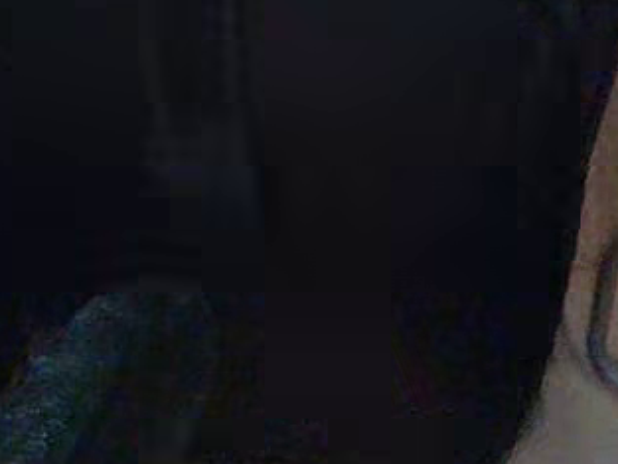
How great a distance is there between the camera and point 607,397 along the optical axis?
0.836 meters

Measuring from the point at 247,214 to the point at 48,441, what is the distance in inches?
14.81

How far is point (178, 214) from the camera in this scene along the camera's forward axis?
44.9 centimetres

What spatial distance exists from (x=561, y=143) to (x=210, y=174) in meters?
0.184

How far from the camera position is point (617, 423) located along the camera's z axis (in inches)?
32.32

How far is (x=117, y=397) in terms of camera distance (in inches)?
2.94

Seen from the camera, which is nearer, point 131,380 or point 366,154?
point 131,380

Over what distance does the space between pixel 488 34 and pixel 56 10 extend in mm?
195

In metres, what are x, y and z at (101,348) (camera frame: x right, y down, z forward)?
(-0.019, 0.011, 0.078)

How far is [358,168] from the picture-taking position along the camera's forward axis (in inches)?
16.29

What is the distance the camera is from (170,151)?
1.374 feet

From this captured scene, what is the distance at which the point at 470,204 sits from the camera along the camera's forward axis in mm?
430

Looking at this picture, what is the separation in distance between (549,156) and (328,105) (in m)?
0.122

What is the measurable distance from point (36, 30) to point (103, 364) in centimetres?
34.2

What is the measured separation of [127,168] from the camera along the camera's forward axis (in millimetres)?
430

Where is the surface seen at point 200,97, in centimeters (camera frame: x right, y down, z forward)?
(-5.1, -6.4, 39.5)

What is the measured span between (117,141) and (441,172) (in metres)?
0.164

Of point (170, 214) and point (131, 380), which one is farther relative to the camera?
point (170, 214)

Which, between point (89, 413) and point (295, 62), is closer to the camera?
point (89, 413)

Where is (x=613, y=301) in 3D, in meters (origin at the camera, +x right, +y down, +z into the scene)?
(0.349, 0.079, 0.894)

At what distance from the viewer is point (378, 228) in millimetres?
443
